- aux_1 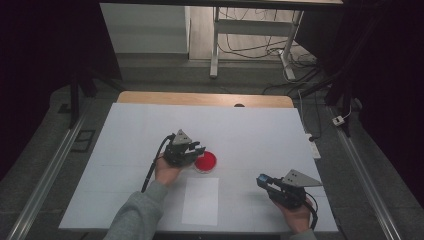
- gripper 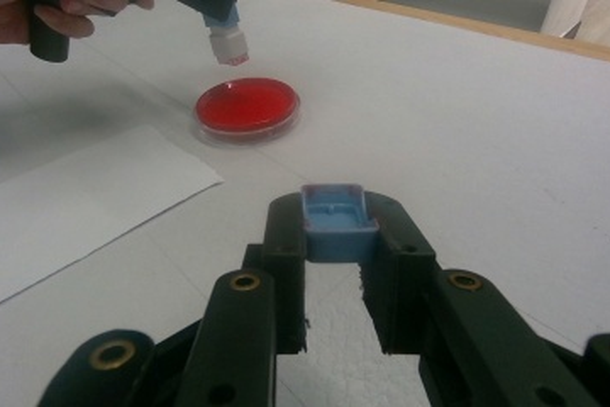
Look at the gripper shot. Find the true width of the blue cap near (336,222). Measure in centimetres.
1.8 cm.
